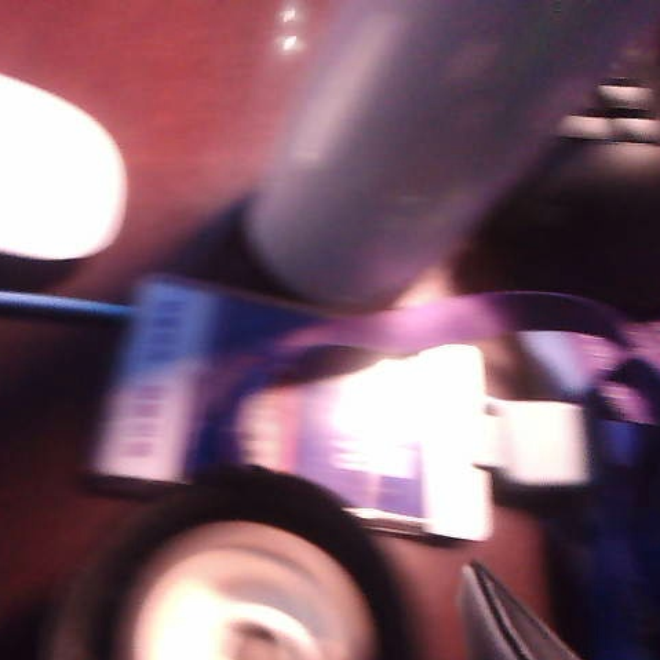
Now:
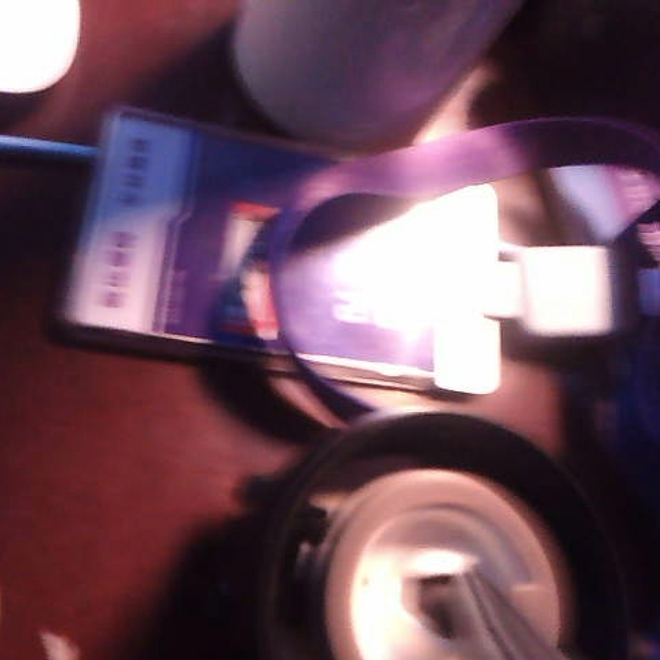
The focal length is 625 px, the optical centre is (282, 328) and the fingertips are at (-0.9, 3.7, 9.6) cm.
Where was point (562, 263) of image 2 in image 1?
[541, 418]
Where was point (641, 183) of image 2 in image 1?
[598, 344]
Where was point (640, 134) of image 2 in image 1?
[597, 308]
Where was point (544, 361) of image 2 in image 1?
[525, 507]
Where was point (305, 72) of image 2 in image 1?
[317, 249]
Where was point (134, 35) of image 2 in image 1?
[165, 207]
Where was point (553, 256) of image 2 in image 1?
[531, 411]
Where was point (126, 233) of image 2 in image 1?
[156, 387]
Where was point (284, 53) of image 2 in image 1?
[300, 233]
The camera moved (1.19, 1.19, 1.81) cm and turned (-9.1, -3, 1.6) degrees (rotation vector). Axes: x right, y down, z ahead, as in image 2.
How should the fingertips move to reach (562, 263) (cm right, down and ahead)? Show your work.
Match in image 1: (541, 418)
Lens distortion: small
Without the rotation = (541, 418) rotated by (9.1, 3, -1.6) degrees = (579, 311)
Disparity in y = 311 - 263 = 48 px
Pixels from centre = 311 - 328 = -17 px
Depth = (focal length * move down - pixels from centre * move ahead) / disparity = (625 * 1.19 - (-17) * 1.81) / 48 = (743.75 - (-30.77)) / 48 = 774.52 / 48 = 16.1 cm
Right of the camera = (x - centre x) * depth / focal length = (562 - 282) * 16.1 / 625 = 7.2 cm
Down from the camera = (y - centre y) * depth / focal length = (263 - 328) * 16.1 / 625 = -1.7 cm
From the fingertips = (right, down, depth) - fingertips = (7.2, -1.7, 16.1) - (-0.9, 3.7, 9.6) = (8.1, -5.4, 6.5) cm
If I closed now, would that point be between the fingertips? no
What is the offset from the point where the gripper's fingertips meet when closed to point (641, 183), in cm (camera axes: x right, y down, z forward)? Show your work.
Match in image 1: (598, 344)
Lens distortion: small
Without the rotation = (598, 344) rotated by (9.1, 3, -1.6) degrees = (643, 234)
Disparity in y = 234 - 183 = 51 px
Pixels from centre = 234 - 328 = -94 px
Depth = (focal length * move down - pixels from centre * move ahead) / disparity = (625 * 1.19 - (-94) * 1.81) / 51 = (743.75 - (-170.14)) / 51 = 913.89 / 51 = 17.9 cm
Right of the camera = (x - centre x) * depth / focal length = (641 - 282) * 17.9 / 625 = 10.3 cm
Down from the camera = (y - centre y) * depth / focal length = (183 - 328) * 17.9 / 625 = -4.2 cm
From the fingertips = (right, down, depth) - fingertips = (10.3, -4.2, 17.9) - (-0.9, 3.7, 9.6) = (11.2, -7.9, 8.3) cm
If I closed now, would that point be between the fingertips? no
